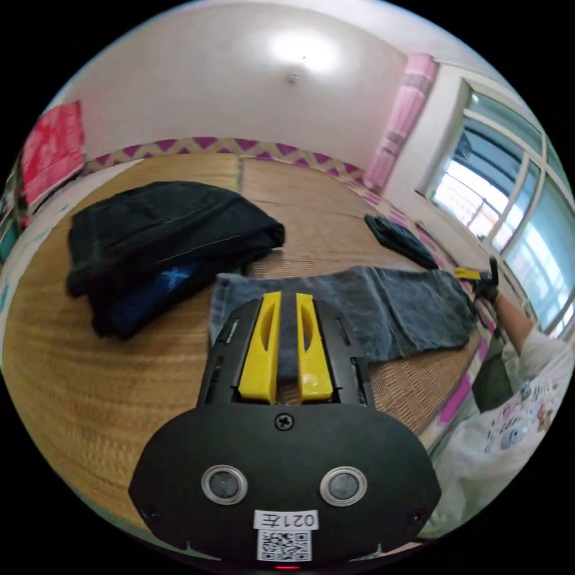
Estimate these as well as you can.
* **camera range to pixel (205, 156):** 1059 millimetres
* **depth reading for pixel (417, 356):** 298 millimetres
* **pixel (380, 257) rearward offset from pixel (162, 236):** 346 millimetres
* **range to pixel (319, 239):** 478 millimetres
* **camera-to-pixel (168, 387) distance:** 155 millimetres
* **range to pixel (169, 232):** 180 millimetres
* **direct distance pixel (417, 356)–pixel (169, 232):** 505 millimetres
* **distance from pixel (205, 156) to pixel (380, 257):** 1583 millimetres
